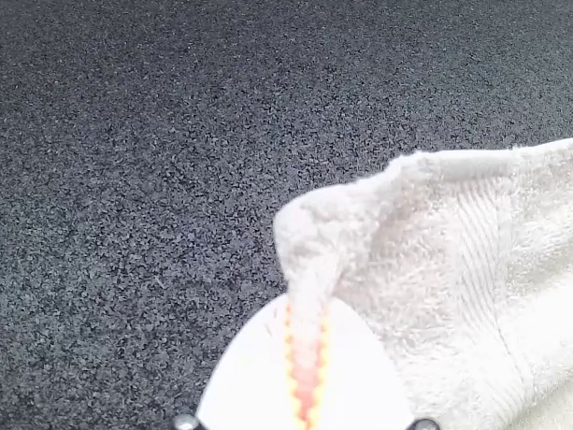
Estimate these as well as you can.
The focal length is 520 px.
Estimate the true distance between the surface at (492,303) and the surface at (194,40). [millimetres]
That's roughly 202 mm.
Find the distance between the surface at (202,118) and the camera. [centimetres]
It's about 23.7 cm away.
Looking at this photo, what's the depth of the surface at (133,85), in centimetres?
The camera is 24.3 cm from the surface at (133,85).
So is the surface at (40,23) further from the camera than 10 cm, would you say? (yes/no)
yes
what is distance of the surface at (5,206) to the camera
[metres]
That's 0.201 m.
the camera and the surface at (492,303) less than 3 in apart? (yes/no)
no
